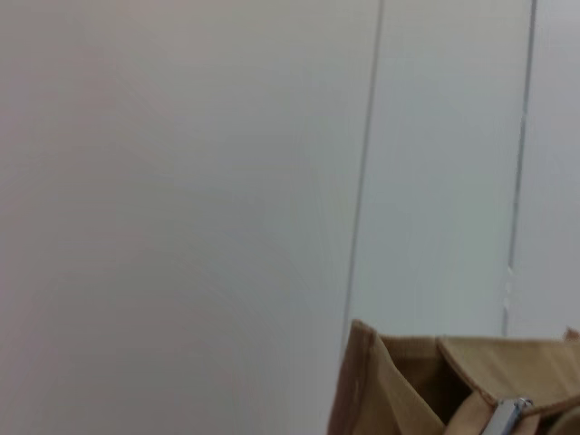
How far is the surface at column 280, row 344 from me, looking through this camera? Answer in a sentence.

The depth is 0.536 metres.

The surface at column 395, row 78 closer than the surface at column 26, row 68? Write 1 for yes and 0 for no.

0

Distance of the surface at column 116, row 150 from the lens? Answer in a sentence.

It's about 0.413 metres away.

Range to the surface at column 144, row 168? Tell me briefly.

About 0.427 metres.

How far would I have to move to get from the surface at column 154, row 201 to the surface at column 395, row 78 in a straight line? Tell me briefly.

Around 0.346 metres, point to point.

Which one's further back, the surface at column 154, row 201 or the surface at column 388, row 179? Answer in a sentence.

The surface at column 388, row 179, it's more distant.

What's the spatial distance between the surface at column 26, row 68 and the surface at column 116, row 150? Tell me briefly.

Roughly 0.080 metres in a straight line.

